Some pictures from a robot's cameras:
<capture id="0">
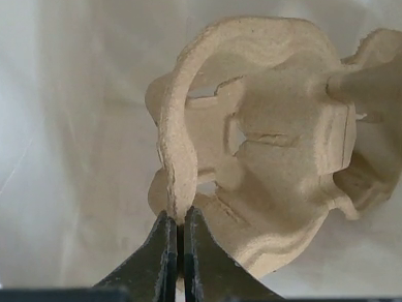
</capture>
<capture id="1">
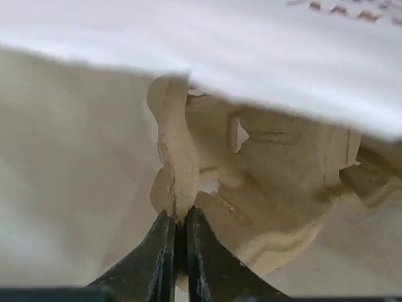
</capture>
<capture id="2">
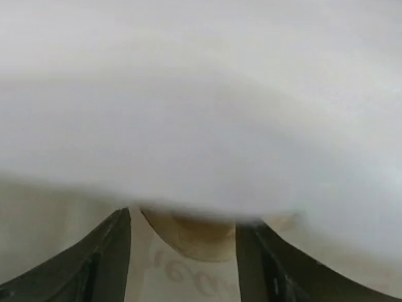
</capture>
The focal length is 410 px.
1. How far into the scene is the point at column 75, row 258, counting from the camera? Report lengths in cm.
9.5 cm
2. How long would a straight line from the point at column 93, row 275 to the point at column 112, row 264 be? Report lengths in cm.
2.2 cm
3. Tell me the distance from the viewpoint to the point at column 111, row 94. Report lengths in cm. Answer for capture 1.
32.0 cm
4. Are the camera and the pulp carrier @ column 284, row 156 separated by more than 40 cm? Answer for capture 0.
No
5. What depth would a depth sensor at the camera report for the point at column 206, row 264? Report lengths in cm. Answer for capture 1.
9.3 cm
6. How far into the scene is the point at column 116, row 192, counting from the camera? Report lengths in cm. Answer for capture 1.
31.9 cm
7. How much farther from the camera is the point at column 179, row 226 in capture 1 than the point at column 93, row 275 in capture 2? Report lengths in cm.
4.7 cm
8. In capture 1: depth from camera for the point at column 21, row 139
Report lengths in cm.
31.1 cm
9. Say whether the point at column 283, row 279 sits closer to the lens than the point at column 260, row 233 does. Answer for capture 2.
Yes
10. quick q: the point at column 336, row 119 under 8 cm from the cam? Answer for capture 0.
No
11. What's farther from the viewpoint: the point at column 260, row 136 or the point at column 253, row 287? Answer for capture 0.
The point at column 260, row 136
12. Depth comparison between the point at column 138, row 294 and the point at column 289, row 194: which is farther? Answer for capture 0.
The point at column 289, row 194
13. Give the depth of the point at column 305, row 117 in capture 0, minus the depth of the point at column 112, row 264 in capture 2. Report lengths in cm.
7.1 cm
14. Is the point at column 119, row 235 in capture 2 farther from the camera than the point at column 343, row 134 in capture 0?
No
